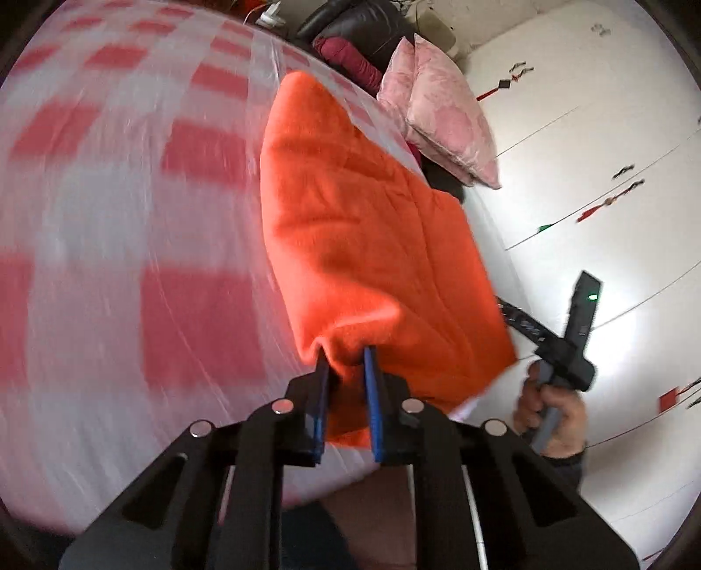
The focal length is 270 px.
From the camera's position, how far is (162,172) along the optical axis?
11.1cm

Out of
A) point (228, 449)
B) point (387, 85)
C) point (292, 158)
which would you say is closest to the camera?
point (228, 449)

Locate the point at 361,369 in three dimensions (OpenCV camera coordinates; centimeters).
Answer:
(0.5, 3.5, 11.4)

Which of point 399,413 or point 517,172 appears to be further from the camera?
point 517,172

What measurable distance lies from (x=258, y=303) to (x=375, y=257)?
72mm

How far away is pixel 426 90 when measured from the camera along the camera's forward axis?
68.2cm

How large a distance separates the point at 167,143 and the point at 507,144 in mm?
1241

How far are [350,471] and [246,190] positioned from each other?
173mm

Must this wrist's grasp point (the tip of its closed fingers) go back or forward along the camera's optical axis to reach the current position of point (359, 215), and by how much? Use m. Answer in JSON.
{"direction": "forward", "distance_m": 0.035}

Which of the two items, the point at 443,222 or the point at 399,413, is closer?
the point at 399,413

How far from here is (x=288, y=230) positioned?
0.14 m

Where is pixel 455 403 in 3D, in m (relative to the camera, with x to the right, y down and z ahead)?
(0.067, 0.071, 0.149)

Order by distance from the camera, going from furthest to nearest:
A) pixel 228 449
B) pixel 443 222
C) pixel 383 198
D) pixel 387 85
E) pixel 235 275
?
1. pixel 387 85
2. pixel 443 222
3. pixel 383 198
4. pixel 235 275
5. pixel 228 449

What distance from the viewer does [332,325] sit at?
126mm

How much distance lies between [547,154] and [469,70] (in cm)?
76.6

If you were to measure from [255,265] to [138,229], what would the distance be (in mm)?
64

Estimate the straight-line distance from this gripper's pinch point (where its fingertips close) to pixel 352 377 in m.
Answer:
0.02

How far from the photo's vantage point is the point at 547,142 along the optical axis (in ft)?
2.50

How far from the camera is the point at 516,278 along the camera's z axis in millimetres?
850

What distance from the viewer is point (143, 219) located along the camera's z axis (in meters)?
0.10

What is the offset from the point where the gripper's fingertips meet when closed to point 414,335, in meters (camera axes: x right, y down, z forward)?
(0.033, -0.012, 0.001)

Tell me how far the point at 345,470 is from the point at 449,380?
3.18 inches

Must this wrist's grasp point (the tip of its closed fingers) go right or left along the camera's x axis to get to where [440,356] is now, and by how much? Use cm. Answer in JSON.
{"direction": "right", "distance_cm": 5.3}

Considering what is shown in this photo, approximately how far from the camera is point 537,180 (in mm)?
804

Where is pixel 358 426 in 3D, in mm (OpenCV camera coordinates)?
(4, 59, 107)

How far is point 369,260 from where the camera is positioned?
154 millimetres
